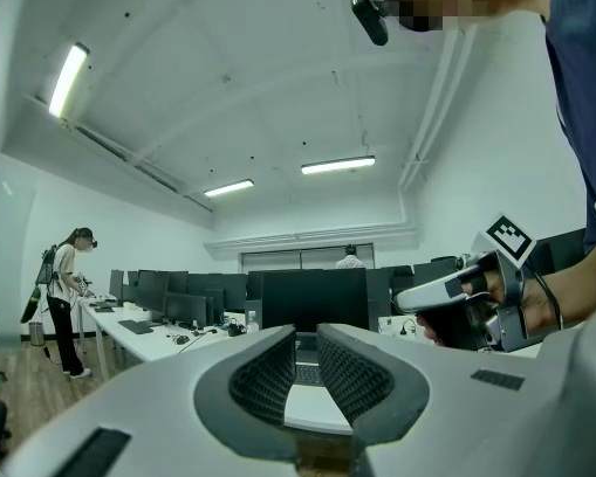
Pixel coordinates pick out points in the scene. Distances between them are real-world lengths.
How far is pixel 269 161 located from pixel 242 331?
3.15m

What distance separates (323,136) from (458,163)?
207.4 cm

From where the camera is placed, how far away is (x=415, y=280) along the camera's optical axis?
1.01 metres

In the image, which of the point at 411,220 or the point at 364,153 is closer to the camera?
the point at 364,153

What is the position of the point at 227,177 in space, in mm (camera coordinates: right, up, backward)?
(-1624, 1420, -3817)

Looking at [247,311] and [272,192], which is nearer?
[247,311]

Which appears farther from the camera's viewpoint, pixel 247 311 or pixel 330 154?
pixel 330 154

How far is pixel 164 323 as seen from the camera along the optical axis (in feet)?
3.88

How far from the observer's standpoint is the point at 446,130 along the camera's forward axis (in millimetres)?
1762

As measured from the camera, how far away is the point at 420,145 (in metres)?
2.06

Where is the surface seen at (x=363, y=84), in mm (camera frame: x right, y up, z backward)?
(839, 2017, -1785)

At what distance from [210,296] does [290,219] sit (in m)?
3.00

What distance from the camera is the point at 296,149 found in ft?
9.93

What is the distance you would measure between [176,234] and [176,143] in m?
2.10

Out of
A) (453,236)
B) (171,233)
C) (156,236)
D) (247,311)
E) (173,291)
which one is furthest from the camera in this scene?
(171,233)

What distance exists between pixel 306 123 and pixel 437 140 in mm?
2098

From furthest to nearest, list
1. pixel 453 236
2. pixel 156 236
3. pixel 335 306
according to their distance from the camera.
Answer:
pixel 156 236 → pixel 453 236 → pixel 335 306

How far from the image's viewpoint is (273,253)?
4.47m

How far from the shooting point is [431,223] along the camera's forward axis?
2699 millimetres

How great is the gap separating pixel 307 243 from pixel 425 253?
2.49 metres

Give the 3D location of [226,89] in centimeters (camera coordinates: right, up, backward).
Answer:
(-96.9, 200.0, -186.4)

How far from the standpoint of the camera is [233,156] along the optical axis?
318.3 cm

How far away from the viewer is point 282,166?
11.405 ft
